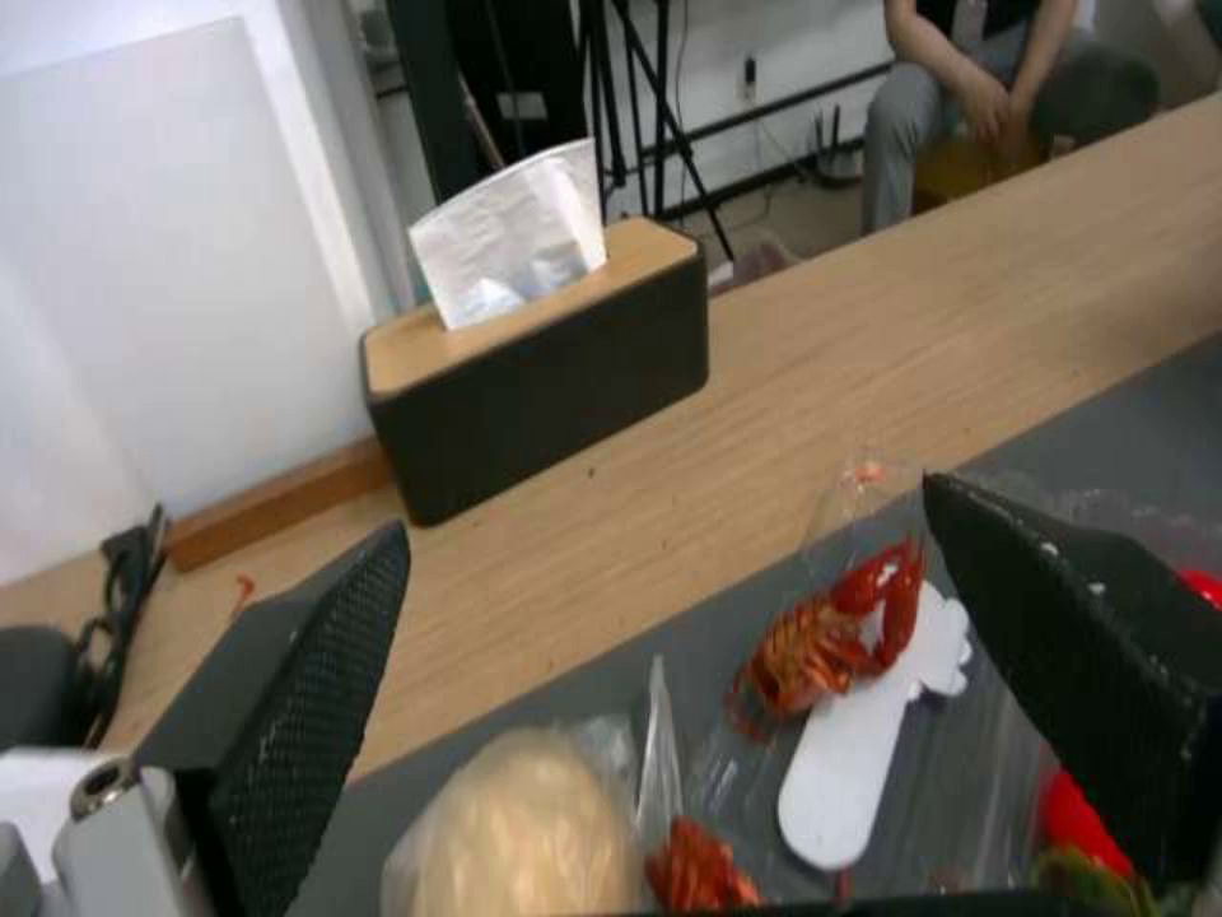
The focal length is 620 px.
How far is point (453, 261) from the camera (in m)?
0.393
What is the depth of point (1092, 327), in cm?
43.4
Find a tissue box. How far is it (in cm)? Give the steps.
Position in the image: (477, 405)
Opposite edges: (380, 436), (706, 296)
Span in the image = sqrt((706 - 380)^2 + (436 - 296)^2) = 355 px
Real span ≈ 23.1 cm
Distance = focal length * real span / span in the image = 620 * 23.1 / 355 = 40.3 cm
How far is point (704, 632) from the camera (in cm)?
31.9
